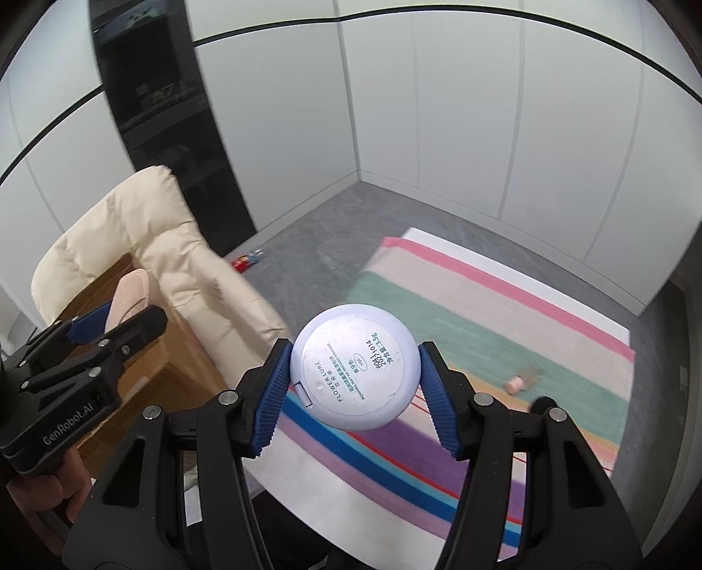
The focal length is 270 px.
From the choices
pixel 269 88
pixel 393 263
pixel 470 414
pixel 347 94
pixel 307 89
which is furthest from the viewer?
pixel 347 94

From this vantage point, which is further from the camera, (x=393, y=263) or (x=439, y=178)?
(x=439, y=178)

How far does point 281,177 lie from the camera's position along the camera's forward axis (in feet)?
4.03

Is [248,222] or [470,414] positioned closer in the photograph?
[470,414]

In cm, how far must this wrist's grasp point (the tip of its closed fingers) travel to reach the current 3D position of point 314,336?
2.7

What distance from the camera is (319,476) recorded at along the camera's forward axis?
10.78 inches

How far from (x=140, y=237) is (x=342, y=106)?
1.22 meters

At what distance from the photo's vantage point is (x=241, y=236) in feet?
4.02

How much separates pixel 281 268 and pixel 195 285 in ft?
2.12

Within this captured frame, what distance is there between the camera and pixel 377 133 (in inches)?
51.52

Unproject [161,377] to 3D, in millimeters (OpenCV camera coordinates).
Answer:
(-196, 104, 213)

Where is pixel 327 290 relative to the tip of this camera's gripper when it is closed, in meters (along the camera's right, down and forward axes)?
(-0.099, 0.022, 0.954)

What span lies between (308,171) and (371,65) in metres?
0.65

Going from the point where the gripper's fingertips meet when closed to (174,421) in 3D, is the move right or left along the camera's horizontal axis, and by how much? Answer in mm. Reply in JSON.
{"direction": "left", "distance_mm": 56}

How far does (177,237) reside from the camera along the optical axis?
51.5 centimetres

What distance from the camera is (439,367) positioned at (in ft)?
0.30

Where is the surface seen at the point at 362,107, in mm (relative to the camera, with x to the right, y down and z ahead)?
(53, -909, 1250)

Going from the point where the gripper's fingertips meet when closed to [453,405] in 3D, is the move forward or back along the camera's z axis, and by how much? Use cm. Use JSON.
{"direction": "back", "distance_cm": 5.8}

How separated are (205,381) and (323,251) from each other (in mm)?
981

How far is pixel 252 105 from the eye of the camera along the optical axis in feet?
3.00

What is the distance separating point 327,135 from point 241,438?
147.4 cm

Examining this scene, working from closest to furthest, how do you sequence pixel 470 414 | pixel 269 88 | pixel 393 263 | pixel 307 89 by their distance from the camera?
pixel 470 414 → pixel 393 263 → pixel 269 88 → pixel 307 89

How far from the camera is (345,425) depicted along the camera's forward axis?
0.10m

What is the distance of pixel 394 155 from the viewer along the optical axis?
1.34 metres

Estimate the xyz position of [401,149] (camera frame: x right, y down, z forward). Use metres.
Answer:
(0.254, -0.657, 1.281)

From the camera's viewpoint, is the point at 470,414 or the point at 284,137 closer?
the point at 470,414

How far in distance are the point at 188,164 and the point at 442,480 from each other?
3.905 ft
